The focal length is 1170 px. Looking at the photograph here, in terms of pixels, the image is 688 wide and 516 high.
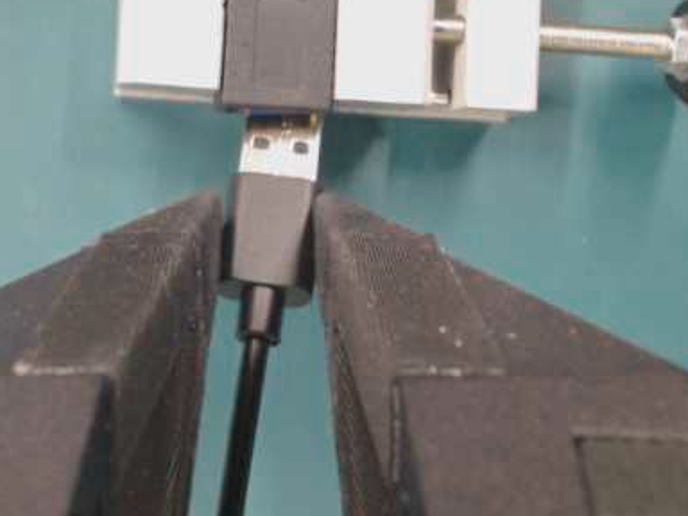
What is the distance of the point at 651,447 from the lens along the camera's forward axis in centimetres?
7.9

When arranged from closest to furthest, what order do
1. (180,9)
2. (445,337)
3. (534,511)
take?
(534,511) → (445,337) → (180,9)

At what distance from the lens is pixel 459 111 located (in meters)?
0.197

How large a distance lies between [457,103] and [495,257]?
0.101 feet

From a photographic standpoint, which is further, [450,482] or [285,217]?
[285,217]

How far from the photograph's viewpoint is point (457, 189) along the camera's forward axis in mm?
208

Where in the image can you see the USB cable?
(273, 232)

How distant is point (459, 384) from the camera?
0.086 meters

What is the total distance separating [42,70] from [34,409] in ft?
0.398

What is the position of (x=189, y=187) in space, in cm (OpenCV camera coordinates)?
(-2.6, -1.2, 19.5)

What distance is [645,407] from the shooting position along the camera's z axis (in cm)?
8.3

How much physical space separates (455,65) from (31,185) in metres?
0.073

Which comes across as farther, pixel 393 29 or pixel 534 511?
pixel 393 29

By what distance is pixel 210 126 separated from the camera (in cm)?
19.7

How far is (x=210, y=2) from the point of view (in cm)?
17.6

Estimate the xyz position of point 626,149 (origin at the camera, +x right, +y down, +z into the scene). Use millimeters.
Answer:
(51, -20, 216)

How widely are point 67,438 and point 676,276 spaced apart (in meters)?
0.161

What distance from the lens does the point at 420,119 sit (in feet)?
0.681
